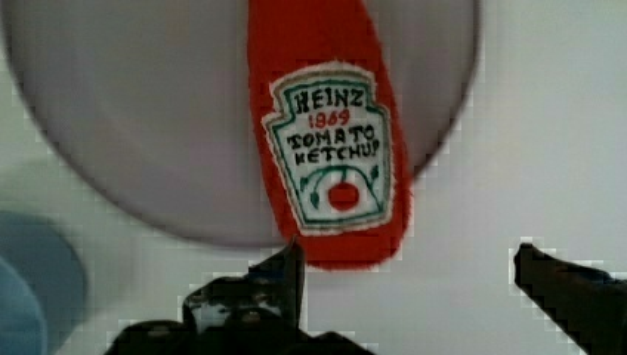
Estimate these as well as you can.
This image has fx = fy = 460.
How far from point (259, 40) is point (400, 262)? In inches, please.

About 5.6 inches, straight-line.

Depth of point (156, 243) from the viewer? In inches, please.

Somewhere near 10.5 inches.

Q: distance between point (31, 147) and point (575, 130)? In inches, please.

I get 12.4 inches.

Estimate depth: point (439, 21). In inches, please.

Approximately 10.5 inches.

